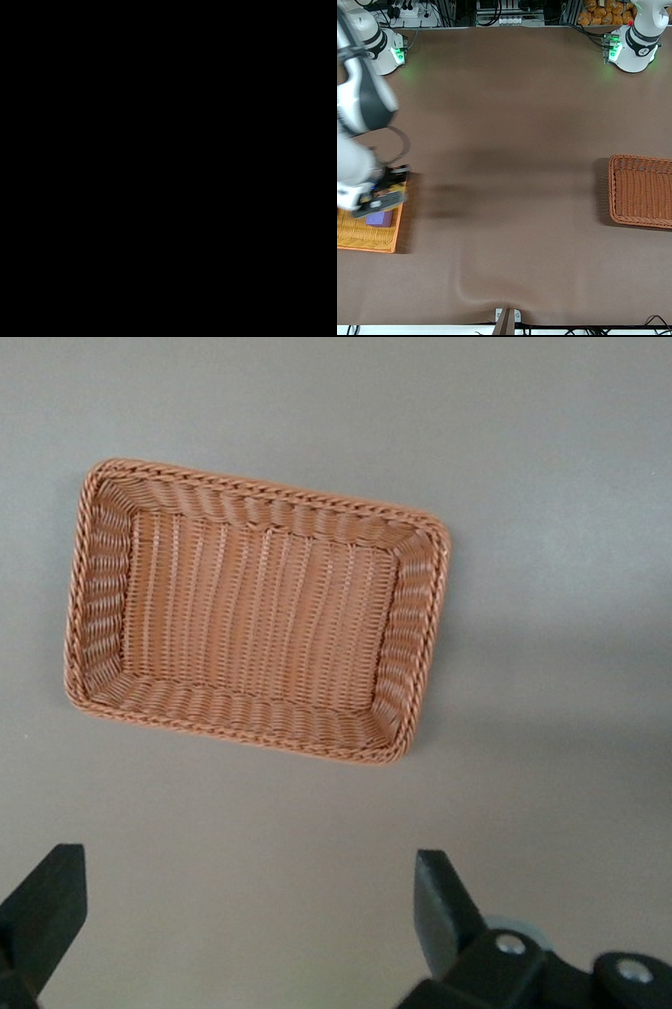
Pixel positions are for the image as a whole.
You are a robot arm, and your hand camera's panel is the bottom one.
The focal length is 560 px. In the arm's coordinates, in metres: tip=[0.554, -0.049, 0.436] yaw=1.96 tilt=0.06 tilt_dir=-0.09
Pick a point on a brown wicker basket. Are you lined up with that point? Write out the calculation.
Brown wicker basket: at (252, 487)
Going straight down, the gripper lands at: (287, 670)
Gap right in the picture ≈ -0.028 m
Gap up in the picture ≈ 0.178 m
Picture right, in the arm's axes = (cos(yaw), sin(yaw)) = (cos(1.96), sin(1.96)) = (-0.379, 0.925)
Picture up, in the arm's axes = (-sin(yaw), cos(yaw)) = (-0.925, -0.379)
Move = gap right × picture right + gap up × picture up = -0.028 × (-0.379, 0.925) + 0.178 × (-0.925, -0.379) = (-0.154, -0.093) m
New position = tip + move = (0.554, -0.049) + (-0.154, -0.093) = (0.400, -0.142) m
Distance to move = √((-0.154)² + (-0.093)²) = 0.180 m
Lined up (within 0.02 m)? 0.180 ≥ 0.02, so no
